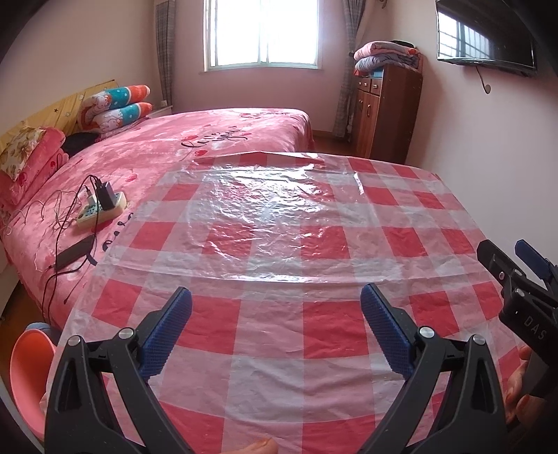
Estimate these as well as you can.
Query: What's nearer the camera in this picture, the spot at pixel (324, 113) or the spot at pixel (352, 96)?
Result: Of the spot at pixel (324, 113) and the spot at pixel (352, 96), the lower depth value goes to the spot at pixel (352, 96).
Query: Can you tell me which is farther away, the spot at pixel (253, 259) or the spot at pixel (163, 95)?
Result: Between the spot at pixel (253, 259) and the spot at pixel (163, 95), the object deeper in the scene is the spot at pixel (163, 95).
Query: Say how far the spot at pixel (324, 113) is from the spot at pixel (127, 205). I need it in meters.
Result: The 3D distance between the spot at pixel (324, 113) and the spot at pixel (127, 205) comes to 2.38 m.
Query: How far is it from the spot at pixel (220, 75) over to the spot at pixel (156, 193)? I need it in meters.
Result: The straight-line distance between the spot at pixel (220, 75) and the spot at pixel (156, 193) is 2.56 m.
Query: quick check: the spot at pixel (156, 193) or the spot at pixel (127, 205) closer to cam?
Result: Between the spot at pixel (156, 193) and the spot at pixel (127, 205), the lens is nearest to the spot at pixel (156, 193).
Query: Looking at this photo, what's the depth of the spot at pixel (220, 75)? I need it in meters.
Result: The range from the camera to the spot at pixel (220, 75) is 2.09 m.
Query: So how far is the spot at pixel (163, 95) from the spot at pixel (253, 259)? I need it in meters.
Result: The distance separating the spot at pixel (163, 95) and the spot at pixel (253, 259) is roughly 3.06 m.
